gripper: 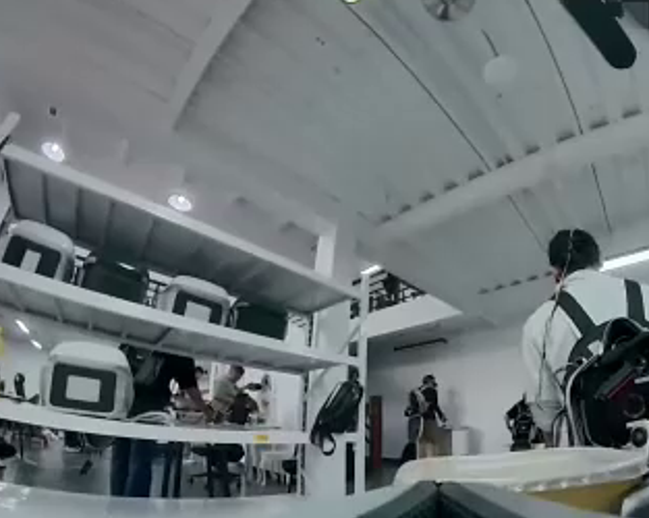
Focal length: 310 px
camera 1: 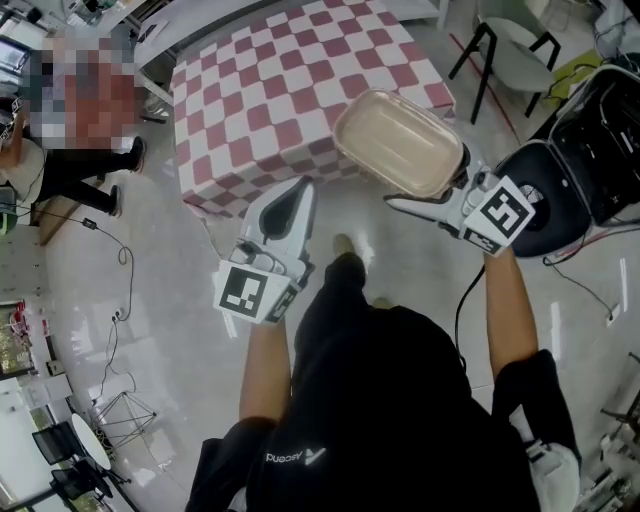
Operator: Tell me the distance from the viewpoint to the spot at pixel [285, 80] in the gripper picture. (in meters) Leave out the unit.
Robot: 1.89
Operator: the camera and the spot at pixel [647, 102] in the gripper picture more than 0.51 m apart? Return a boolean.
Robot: true
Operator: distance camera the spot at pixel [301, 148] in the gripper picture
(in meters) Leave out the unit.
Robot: 2.34
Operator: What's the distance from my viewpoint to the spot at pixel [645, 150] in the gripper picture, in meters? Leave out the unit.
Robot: 1.49
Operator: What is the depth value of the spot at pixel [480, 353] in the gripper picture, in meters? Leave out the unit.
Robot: 4.40
